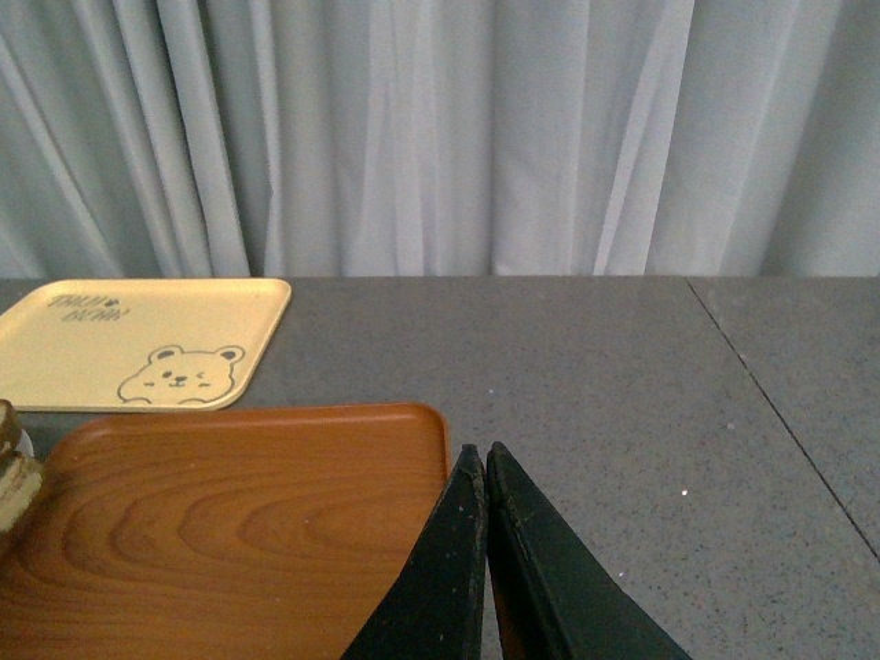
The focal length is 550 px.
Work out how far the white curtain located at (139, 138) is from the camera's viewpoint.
58.8 centimetres.
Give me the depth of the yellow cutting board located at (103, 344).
56.5 centimetres.
